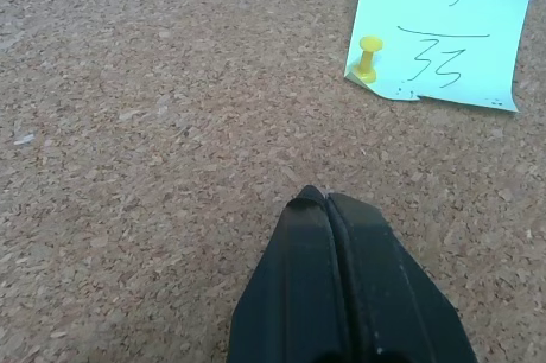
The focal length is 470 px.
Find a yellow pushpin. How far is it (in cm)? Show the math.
Position in the image: (370, 43)
Endpoints: (363, 81), (373, 36)
Size in the image = √((373 − 363)² + (81 − 36)²) = 46 px
True size ≈ 1.3 cm
Distance from the camera = focal length × true size ÷ size in the image = 470 × 1.3 ÷ 46 = 13.3 cm
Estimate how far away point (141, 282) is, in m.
0.093
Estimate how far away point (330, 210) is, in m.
0.091
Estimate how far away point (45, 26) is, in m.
0.143
